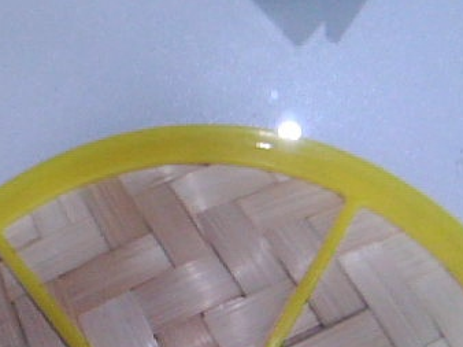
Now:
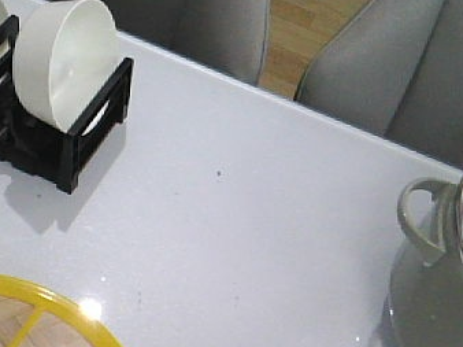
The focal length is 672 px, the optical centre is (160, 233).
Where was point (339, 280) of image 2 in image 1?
out of view
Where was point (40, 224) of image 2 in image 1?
[298, 29]
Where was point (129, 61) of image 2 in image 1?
out of view
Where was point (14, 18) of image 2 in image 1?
out of view
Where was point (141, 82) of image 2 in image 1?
out of view
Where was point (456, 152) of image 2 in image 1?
out of view
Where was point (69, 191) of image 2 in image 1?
out of view
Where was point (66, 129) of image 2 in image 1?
out of view
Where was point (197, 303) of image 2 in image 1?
out of view
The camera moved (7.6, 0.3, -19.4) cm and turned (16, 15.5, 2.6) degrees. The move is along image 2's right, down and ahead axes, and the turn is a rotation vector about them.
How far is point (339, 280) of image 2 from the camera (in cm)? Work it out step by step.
Same point in image 1: out of view, so can't triangulate
Estimated depth ≈ 62.8 cm
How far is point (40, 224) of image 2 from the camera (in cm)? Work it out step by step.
Same point in image 1: (298, 29)
Lens distortion: small
With the camera's turn undone = (298, 29) rotated by (-16, -15.5, -2.6) degrees = (107, 224)
Shift in x = 107 - 40 = 67 px
Pixels from centre = 107 - 160 = -53 px
Depth = (focal length · move right - pixels from centre · move ahead) / shift = (672 · 7.6 - (-53) · (-19.4)) / 67 = (5107.2 - 1028.2) / 67 = 4079 / 67 = 60.9 cm
